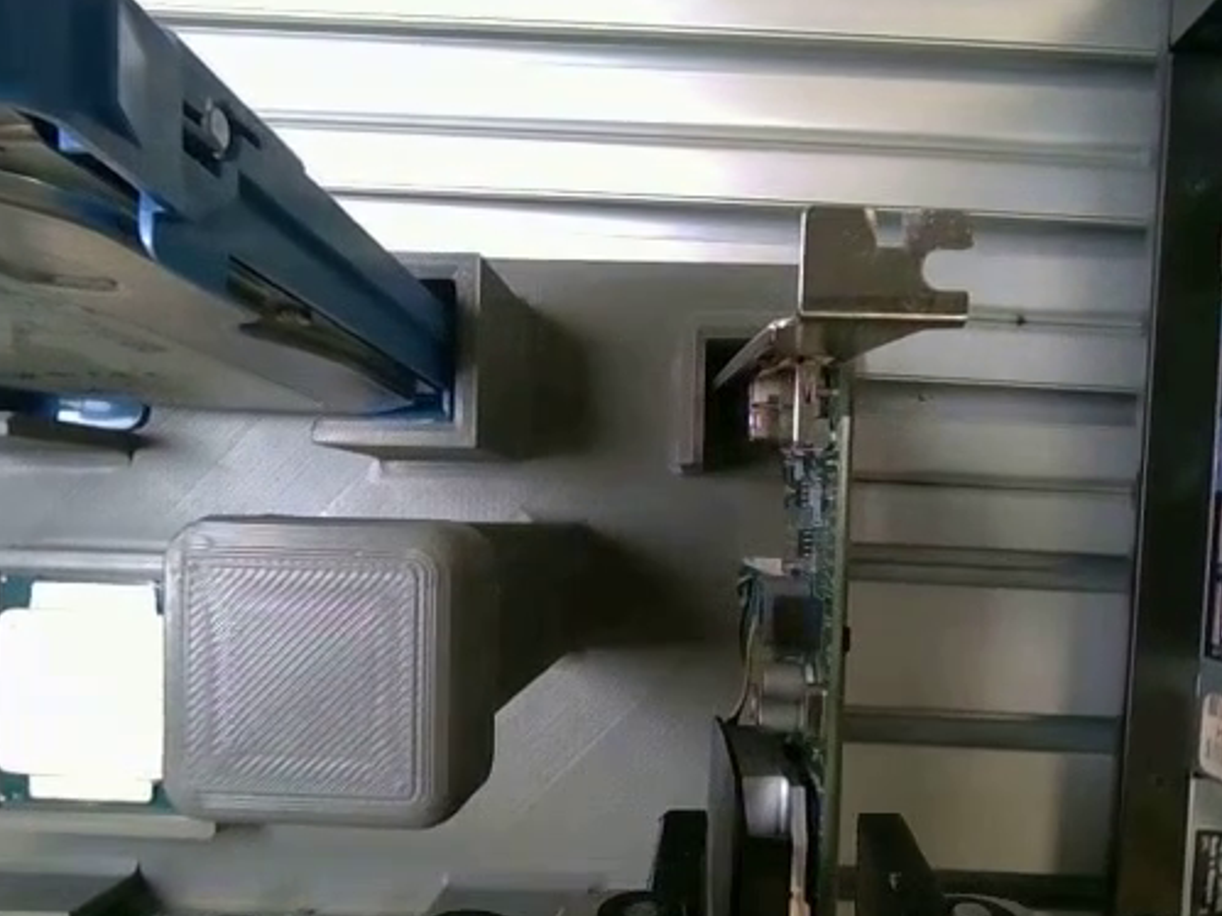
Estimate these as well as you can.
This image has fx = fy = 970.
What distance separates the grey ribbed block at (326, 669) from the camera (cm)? 8.6 cm
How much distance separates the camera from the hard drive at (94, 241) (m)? 0.098 m
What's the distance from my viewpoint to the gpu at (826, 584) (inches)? 6.0 in
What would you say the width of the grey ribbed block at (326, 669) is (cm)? 3.0 cm
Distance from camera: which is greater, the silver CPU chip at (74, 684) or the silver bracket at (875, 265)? The silver CPU chip
